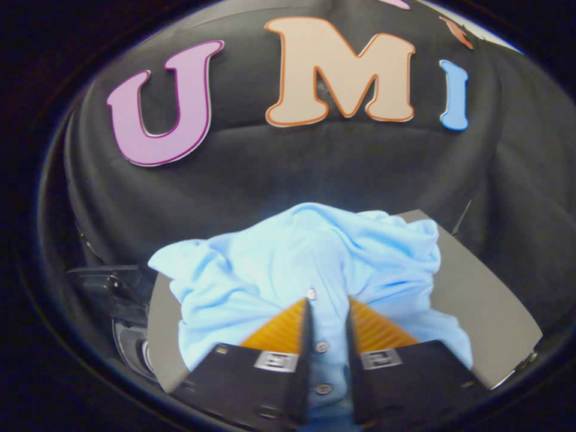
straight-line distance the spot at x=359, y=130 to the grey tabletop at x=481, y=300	43.4 centimetres
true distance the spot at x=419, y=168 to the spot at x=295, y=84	42.2 centimetres
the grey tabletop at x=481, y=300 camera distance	14.0 centimetres
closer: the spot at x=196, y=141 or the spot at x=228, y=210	the spot at x=196, y=141
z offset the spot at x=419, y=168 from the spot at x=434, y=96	14.8 centimetres
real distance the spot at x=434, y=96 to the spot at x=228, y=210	62.0 centimetres
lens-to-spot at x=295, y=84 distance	29.5 centimetres
